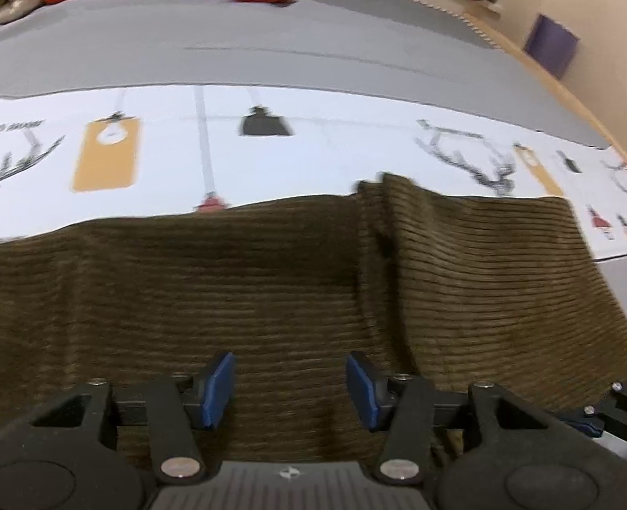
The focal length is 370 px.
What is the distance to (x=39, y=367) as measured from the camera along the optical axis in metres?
0.161

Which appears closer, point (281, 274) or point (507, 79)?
point (281, 274)

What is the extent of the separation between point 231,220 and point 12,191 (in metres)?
0.220

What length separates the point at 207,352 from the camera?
206mm

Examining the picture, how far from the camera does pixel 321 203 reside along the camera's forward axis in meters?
0.261

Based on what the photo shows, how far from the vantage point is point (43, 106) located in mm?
330

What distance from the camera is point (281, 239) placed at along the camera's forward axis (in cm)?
25.0

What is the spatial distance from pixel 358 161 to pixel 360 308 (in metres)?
0.198

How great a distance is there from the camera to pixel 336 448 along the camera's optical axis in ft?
0.643

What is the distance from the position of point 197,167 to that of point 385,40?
600 millimetres

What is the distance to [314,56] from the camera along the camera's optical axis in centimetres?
54.8

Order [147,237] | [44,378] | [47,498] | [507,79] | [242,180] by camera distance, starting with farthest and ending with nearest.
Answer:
[507,79], [242,180], [147,237], [44,378], [47,498]

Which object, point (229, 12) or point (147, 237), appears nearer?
point (147, 237)

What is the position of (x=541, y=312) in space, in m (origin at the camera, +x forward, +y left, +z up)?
(0.265, -0.189, -0.045)

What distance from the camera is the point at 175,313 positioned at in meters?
0.212

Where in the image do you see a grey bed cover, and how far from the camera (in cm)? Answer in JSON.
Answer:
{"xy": [252, 50], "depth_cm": 51.2}

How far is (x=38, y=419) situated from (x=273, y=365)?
0.517ft

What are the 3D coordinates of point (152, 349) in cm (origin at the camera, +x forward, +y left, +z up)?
(19.6, 9.2, -5.4)
